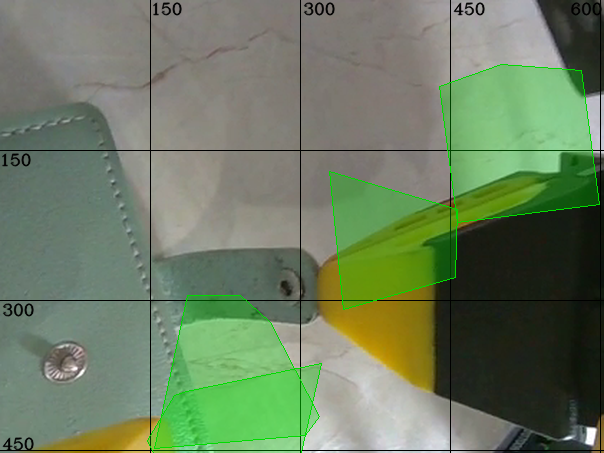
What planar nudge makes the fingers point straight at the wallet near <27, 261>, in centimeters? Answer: left 8.0; up 1.1
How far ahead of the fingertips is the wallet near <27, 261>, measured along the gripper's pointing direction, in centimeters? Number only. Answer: 4.4
